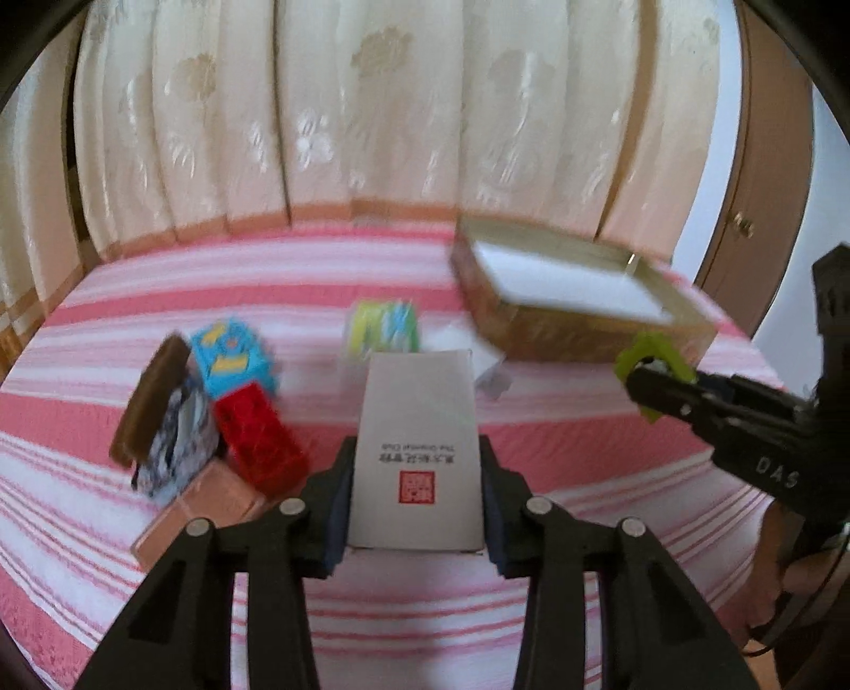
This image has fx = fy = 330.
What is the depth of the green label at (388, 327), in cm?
22.9
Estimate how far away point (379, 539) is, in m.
0.08
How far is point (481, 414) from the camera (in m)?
0.20
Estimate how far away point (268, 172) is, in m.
0.35
